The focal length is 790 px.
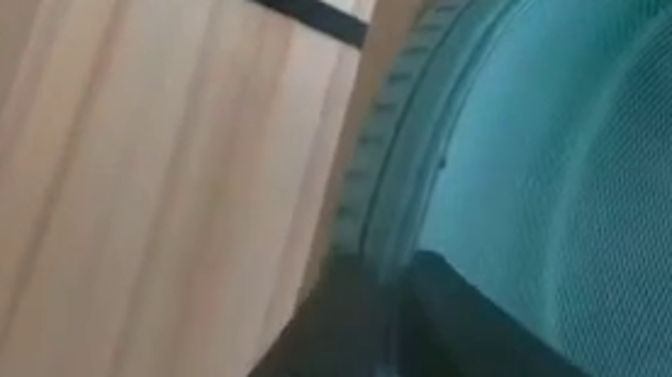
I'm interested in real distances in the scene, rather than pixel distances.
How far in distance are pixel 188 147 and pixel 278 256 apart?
5.8cm

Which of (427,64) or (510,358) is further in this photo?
(427,64)

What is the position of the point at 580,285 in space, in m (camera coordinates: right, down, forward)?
(0.040, 0.016, 0.130)

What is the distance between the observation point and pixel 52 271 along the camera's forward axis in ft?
0.809

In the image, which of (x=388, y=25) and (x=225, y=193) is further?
(x=225, y=193)

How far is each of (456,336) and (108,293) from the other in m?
0.200

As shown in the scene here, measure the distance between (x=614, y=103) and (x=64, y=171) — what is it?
17.4 cm

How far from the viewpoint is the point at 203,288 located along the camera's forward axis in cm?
28.2

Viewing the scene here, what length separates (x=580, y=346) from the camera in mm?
129

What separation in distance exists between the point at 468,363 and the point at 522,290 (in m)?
0.056

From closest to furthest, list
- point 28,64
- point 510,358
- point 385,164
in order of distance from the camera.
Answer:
1. point 510,358
2. point 385,164
3. point 28,64

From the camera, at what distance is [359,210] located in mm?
109

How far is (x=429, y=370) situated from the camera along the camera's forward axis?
8.0 cm

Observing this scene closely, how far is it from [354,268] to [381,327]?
0.018 meters

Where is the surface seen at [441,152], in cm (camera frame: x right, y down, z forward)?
(1.4, -0.5, 10.9)

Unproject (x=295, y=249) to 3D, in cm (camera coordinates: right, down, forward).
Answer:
(-1.6, 2.3, 30.7)

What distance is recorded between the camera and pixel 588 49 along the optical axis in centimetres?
12.7

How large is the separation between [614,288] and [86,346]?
0.182 m

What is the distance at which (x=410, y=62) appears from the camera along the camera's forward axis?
11.7 cm

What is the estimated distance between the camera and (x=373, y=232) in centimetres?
10.6

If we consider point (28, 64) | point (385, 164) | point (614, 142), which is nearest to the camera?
point (385, 164)

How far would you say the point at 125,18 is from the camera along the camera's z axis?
0.251m

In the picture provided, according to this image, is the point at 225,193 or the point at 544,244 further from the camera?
the point at 225,193
